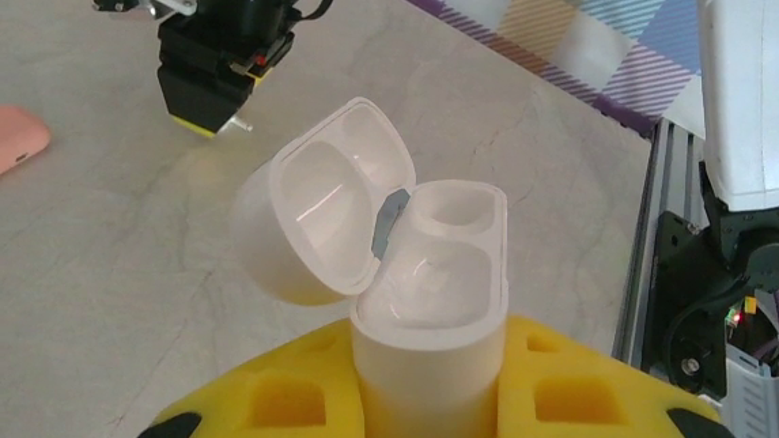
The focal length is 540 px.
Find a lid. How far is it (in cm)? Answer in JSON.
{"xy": [328, 210], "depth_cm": 7.9}
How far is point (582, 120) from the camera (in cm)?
66.7
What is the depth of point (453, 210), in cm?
9.6
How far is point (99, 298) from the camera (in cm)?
31.8
